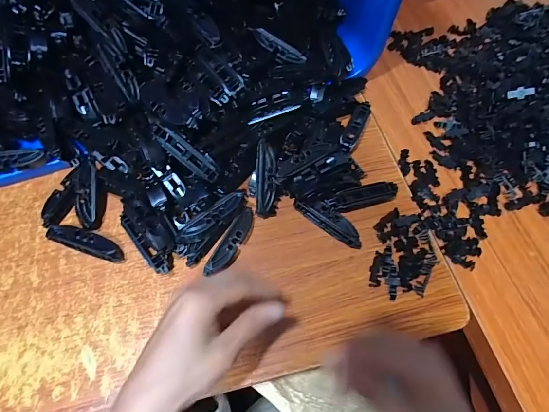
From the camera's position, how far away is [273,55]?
0.41 metres

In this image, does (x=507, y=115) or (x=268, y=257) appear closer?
(x=268, y=257)

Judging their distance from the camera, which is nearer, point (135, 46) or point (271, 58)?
point (135, 46)

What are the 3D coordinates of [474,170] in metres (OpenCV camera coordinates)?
(0.237, -0.042, 0.407)

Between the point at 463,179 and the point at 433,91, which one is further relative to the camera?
the point at 433,91

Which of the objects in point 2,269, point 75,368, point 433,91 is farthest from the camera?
point 433,91

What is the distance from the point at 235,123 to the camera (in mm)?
379

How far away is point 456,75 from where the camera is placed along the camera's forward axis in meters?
0.48

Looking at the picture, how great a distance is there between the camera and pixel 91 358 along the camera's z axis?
295 mm

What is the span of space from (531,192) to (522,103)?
0.356ft

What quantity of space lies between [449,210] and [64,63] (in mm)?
446

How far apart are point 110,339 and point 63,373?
0.04 metres

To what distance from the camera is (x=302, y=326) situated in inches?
12.64

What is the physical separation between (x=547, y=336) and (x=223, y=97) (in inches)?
15.42

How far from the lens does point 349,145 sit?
1.318 feet

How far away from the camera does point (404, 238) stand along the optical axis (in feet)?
1.19

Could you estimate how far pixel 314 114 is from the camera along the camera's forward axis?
40.7 cm

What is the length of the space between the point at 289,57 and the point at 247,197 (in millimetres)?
181

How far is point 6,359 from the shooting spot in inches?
11.46

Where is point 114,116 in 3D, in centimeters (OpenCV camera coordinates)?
(-16.0, -9.0, 33.1)

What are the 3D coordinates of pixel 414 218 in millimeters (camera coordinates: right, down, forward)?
(151, 14, 368)

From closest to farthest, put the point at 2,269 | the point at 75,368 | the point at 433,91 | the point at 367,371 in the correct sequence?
1. the point at 367,371
2. the point at 75,368
3. the point at 2,269
4. the point at 433,91

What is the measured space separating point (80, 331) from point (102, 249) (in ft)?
0.25
